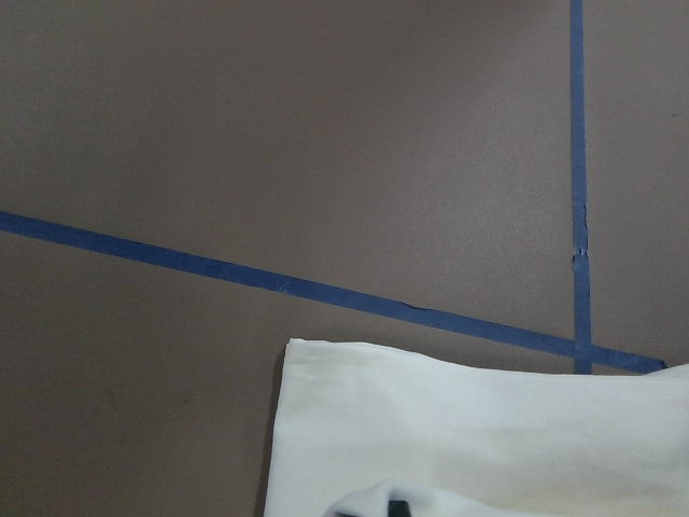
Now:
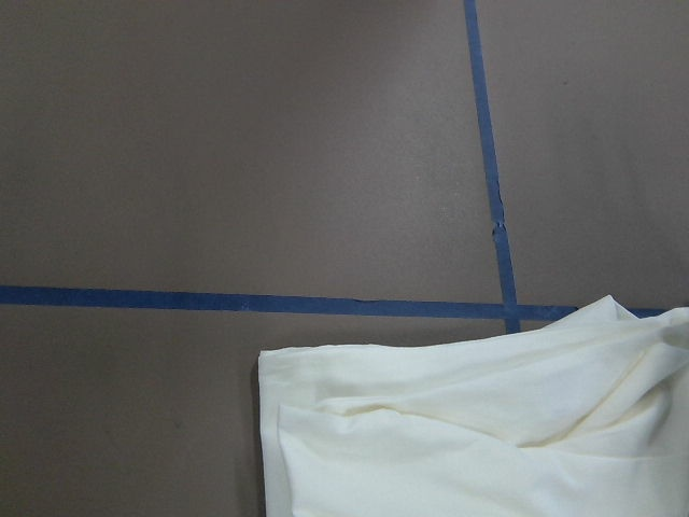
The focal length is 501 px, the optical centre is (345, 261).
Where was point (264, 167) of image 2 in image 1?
[330, 149]
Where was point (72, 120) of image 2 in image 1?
[146, 73]
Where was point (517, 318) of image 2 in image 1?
[589, 359]
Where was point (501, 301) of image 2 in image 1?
[572, 337]
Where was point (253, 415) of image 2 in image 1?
[269, 407]
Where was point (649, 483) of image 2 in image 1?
out of view
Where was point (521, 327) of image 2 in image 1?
[593, 371]
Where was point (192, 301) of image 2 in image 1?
[228, 271]
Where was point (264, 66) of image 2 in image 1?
[348, 50]
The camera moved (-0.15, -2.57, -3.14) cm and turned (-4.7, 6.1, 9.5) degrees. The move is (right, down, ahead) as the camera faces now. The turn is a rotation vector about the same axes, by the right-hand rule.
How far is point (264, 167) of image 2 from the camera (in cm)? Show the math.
In image 1: (330, 149)
Lens distortion: small
Without the rotation = (330, 149) rotated by (4.7, -6.1, -9.5) degrees = (253, 112)
Parallax in y = 112 - 167 = -55 px
Pixels from centre = 112 - 261 = -149 px
Depth = (focal length * move down - pixels from centre * move ahead) / parallax = (501 * (-2.57) - (-149) * (-3.14)) / (-55) = (-1287.57 - 467.86) / (-55) = -1755.43 / (-55) = 31.9 cm
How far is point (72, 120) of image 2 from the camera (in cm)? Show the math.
In image 1: (146, 73)
Lens distortion: small
Without the rotation = (146, 73) rotated by (4.7, -6.1, -9.5) degrees = (38, 57)
Parallax in y = 57 - 120 = -63 px
Pixels from centre = 57 - 261 = -204 px
Depth = (focal length * move down - pixels from centre * move ahead) / parallax = (501 * (-2.57) - (-204) * (-3.14)) / (-63) = (-1287.57 - 640.56) / (-63) = -1928.13 / (-63) = 30.6 cm
